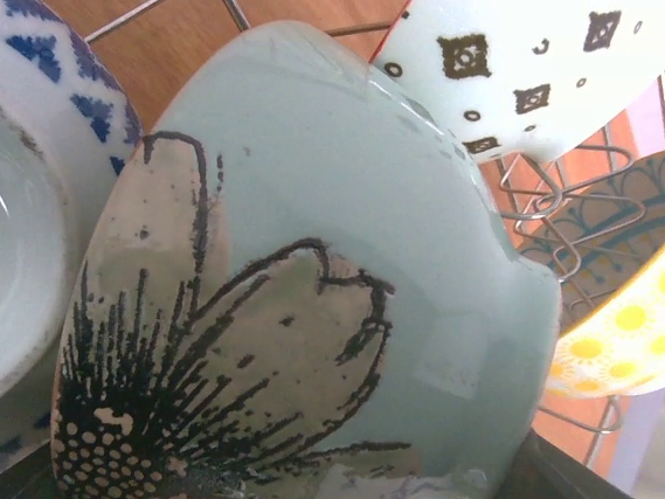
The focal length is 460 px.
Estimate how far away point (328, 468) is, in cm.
6.6
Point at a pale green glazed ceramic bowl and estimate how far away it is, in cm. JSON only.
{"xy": [310, 335], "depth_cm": 6.2}
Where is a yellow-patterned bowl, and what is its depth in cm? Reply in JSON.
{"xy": [611, 348], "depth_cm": 14.7}
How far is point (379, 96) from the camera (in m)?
0.073
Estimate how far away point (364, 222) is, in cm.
6.3
